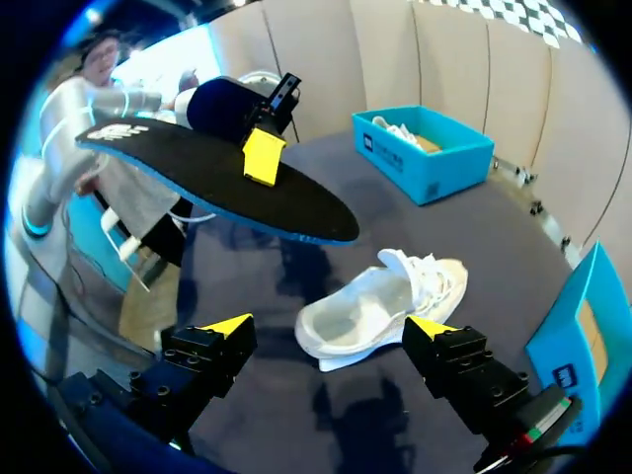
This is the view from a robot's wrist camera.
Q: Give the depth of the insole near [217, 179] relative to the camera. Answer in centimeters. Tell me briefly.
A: Looking through the camera, the insole near [217, 179] is about 9.8 centimeters away.
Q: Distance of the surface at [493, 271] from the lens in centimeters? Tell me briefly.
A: The distance between the lens and the surface at [493, 271] is 33.0 centimeters.
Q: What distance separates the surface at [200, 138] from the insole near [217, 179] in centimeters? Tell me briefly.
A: distance from the surface at [200, 138] to the insole near [217, 179] is roughly 5.4 centimeters
